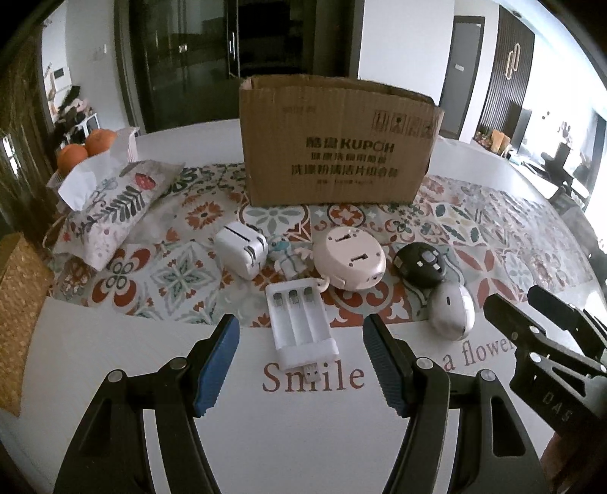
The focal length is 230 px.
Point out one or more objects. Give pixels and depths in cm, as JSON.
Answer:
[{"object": "cardboard box", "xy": [334, 151], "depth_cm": 23.2}, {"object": "white battery charger", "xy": [301, 326], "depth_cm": 18.6}, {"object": "bench", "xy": [266, 437], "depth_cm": 13.4}]

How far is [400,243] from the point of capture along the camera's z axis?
25.8cm

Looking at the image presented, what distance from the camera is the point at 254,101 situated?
0.18 m

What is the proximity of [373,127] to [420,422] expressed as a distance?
0.814 ft

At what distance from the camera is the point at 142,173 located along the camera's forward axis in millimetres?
263

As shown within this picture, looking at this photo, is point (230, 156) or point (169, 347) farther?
point (230, 156)

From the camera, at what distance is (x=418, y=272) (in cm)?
20.6

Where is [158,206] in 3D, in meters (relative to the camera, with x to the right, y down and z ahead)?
(-0.213, -0.077, 0.296)

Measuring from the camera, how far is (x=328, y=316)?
0.20 metres

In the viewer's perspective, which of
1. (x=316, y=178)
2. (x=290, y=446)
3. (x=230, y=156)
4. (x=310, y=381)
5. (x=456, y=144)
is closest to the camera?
(x=290, y=446)

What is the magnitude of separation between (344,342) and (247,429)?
4.21 inches

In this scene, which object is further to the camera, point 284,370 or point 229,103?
point 229,103

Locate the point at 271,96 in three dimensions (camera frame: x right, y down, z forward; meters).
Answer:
(-0.028, -0.151, 0.179)

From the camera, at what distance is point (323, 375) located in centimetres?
16.7

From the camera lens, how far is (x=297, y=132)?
0.21 metres

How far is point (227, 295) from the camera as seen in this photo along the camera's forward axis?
0.21 meters

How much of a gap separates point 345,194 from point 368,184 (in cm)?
3.2

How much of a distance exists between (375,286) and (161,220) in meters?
0.28
